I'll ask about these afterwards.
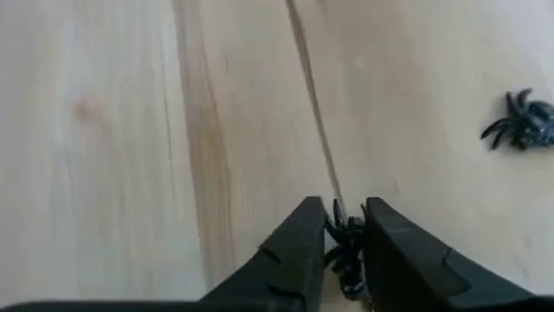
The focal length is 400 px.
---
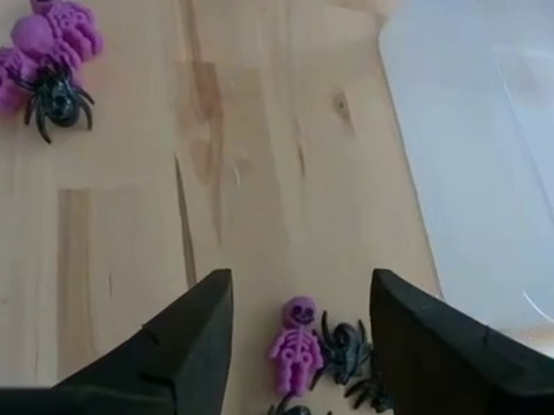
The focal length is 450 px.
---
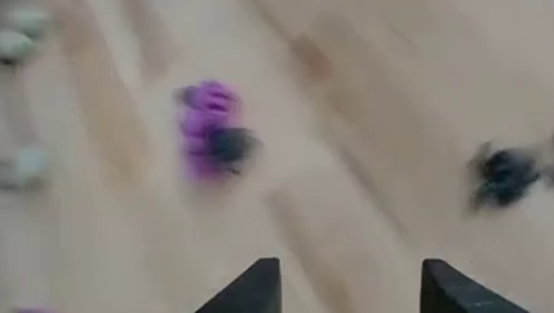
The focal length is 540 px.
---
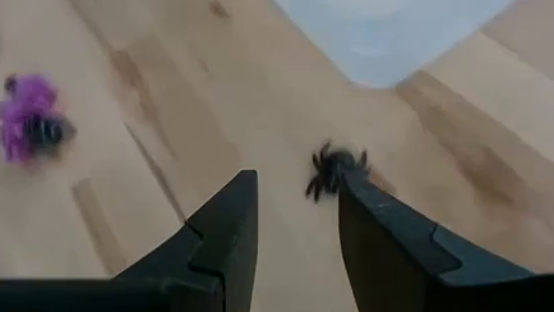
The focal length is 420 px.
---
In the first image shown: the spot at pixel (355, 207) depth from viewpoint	12 centimeters
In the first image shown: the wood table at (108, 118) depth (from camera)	14 centimeters
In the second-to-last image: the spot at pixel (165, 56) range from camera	35 centimeters
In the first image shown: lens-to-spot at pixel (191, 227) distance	12 centimeters
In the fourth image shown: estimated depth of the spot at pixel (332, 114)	21 centimeters
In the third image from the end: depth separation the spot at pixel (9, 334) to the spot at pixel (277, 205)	5 centimeters
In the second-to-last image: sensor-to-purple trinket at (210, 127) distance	29 centimeters
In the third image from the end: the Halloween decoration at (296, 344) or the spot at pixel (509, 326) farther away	the spot at pixel (509, 326)
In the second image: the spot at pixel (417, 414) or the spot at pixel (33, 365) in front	the spot at pixel (417, 414)
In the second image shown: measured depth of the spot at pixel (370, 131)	22 centimeters
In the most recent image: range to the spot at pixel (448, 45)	21 centimeters
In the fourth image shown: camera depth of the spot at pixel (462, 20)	21 centimeters
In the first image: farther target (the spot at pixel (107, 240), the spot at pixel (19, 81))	the spot at pixel (19, 81)
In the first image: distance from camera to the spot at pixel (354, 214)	12 centimeters
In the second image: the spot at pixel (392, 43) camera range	26 centimeters
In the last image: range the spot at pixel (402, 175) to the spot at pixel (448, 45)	7 centimeters
